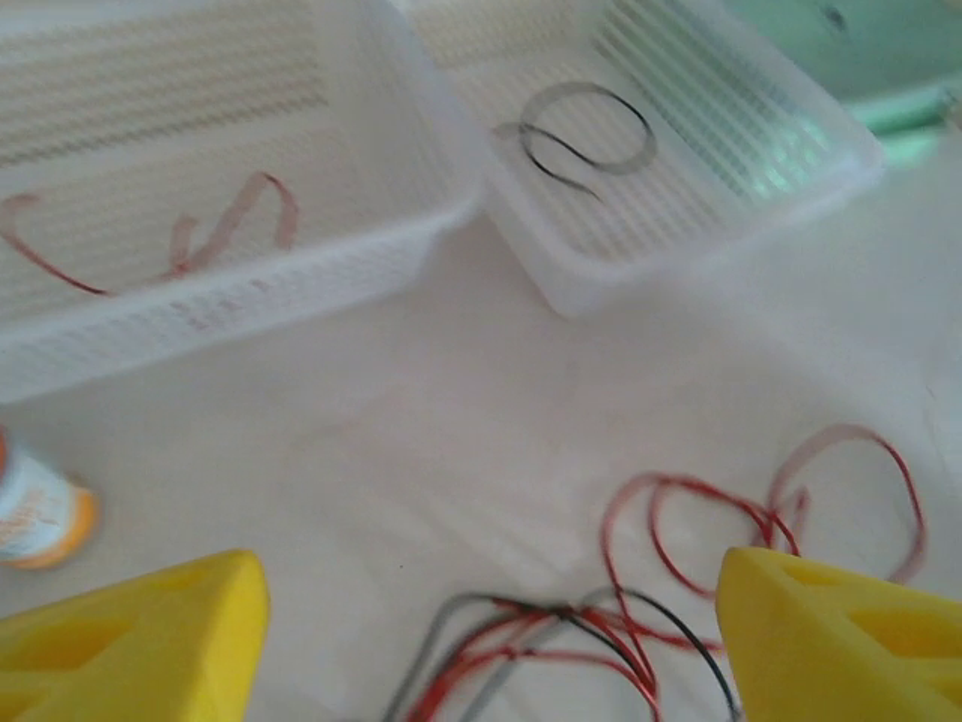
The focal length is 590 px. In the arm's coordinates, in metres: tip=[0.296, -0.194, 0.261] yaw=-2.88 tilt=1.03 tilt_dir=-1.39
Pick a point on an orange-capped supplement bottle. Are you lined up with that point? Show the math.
Orange-capped supplement bottle: at (48, 515)
Spot straight below the gripper: (438, 690)
Gap right in the image ≈ -0.192 m
Gap up in the image ≈ 0.071 m
Image right, in the arm's axes = (cos(yaw), sin(yaw)) = (cos(-2.88), sin(-2.88)) = (-0.966, -0.259)
Image up, in the arm's axes = (-sin(yaw), cos(yaw)) = (0.259, -0.966)
Move = gap right * image right + gap up * image up = -0.192 * (-0.966, -0.259) + 0.071 * (0.259, -0.966) = (0.204, -0.019) m
Target = tip + move = (0.296, -0.194) + (0.204, -0.019) = (0.500, -0.213) m
Length of the move = sqrt(0.204^2 + (-0.019)^2) = 0.205 m
Lined up (within 0.02 m)? 0.205 >= 0.02, so no
